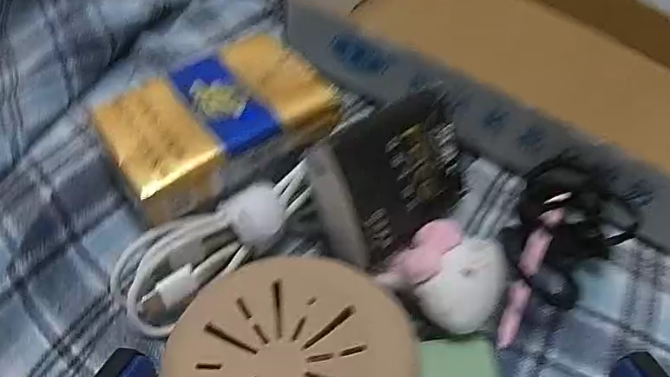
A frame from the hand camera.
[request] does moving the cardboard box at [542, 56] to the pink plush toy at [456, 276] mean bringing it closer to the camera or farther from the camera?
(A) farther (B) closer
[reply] B
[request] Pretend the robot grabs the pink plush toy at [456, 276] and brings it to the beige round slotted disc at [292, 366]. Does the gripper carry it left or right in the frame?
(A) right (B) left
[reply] B
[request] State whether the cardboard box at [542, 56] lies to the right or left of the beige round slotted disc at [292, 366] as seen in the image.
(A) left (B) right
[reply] B
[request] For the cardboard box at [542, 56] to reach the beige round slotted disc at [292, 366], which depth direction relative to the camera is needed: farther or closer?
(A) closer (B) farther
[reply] A
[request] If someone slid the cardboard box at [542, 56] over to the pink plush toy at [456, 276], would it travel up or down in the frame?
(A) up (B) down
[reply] B
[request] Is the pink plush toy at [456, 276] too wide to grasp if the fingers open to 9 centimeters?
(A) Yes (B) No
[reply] B
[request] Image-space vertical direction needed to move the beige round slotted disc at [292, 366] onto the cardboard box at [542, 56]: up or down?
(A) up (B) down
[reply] A
